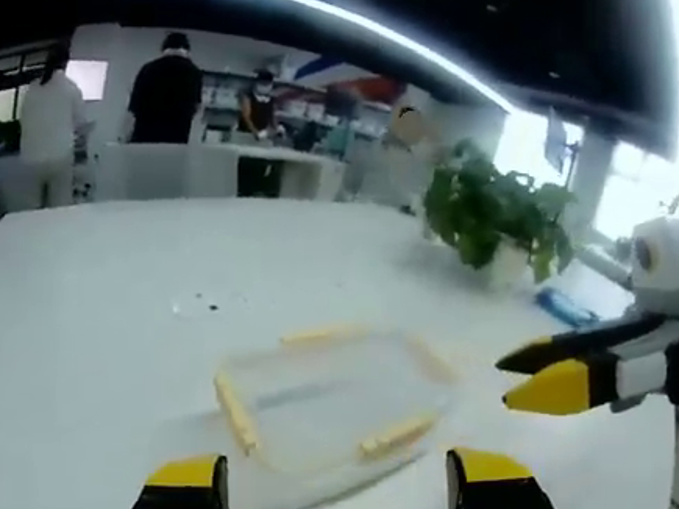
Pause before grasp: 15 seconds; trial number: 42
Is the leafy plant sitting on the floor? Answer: No, it's on the table.
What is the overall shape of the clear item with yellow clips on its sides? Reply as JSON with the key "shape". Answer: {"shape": "rounded rectangle"}
Give the depth of the spot at <378, 252> relative to the camera. Answer: 747 mm
Which is closer to where the photo was taken from, the spot at <564, 108> or the white table at <63, 395>? Answer: The white table at <63, 395>
depth of the spot at <562, 83> relative to the spot at <351, 481>, how much more Answer: 2908 mm
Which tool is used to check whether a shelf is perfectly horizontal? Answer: A spirit level
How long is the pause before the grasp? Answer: 15 seconds
Tell me the distance from the viewpoint to the spot at <573, 108>. Answer: 3506 mm
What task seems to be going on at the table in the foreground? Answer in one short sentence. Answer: Robot grippers seem to be handling a clear container on the table.
